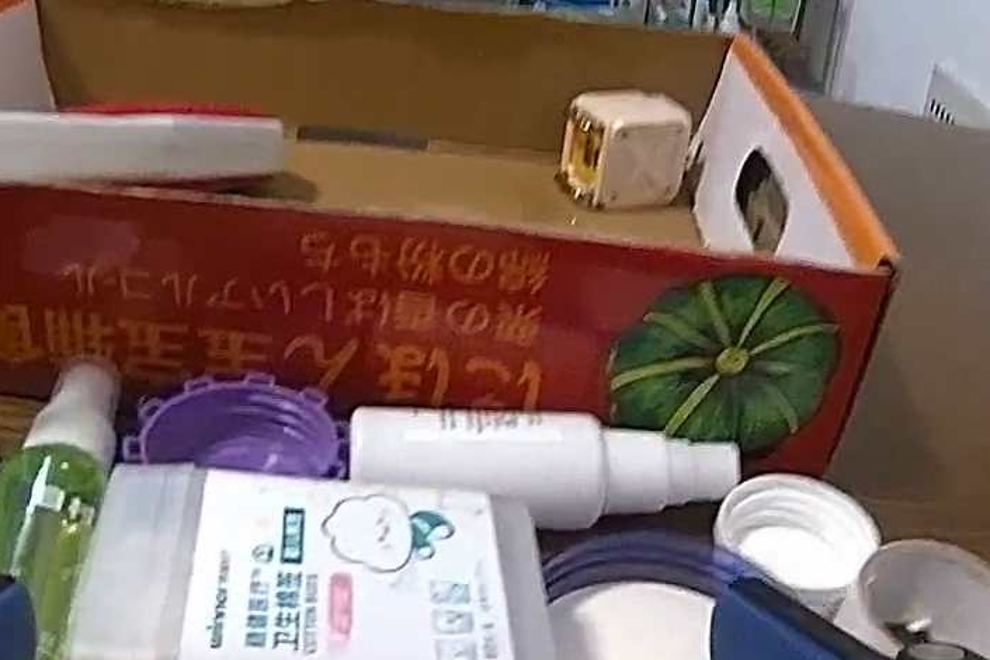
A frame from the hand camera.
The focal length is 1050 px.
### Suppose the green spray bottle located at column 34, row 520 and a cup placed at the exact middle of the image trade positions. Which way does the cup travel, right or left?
Left.

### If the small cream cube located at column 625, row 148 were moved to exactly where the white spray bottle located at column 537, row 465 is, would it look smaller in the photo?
No.

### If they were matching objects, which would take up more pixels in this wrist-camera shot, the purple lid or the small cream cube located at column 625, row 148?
The purple lid.

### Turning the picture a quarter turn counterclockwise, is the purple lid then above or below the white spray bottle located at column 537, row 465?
Below.

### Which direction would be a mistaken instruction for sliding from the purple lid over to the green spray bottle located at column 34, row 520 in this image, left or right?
Right.

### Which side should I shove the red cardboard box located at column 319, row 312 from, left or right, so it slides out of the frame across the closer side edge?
Right.

